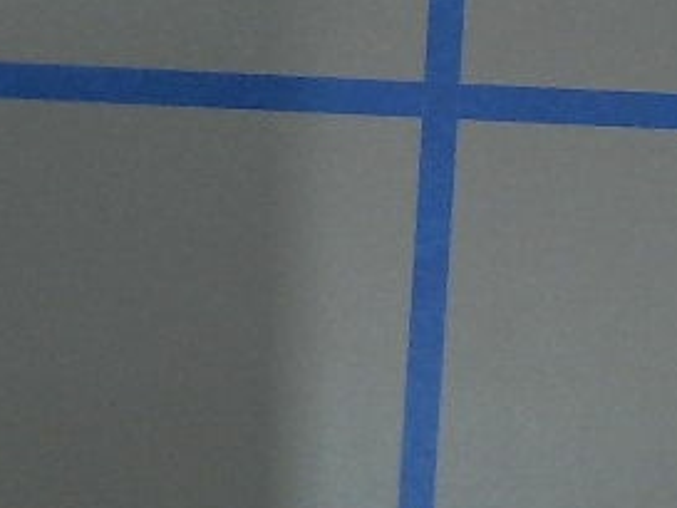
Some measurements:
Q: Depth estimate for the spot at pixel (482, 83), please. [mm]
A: 310 mm
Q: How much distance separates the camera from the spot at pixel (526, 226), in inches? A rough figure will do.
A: 12 in
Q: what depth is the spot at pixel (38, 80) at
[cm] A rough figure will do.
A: 32 cm
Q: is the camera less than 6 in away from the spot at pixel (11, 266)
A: no
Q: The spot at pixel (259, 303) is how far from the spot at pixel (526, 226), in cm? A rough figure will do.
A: 8 cm
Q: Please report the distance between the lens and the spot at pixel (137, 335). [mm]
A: 328 mm
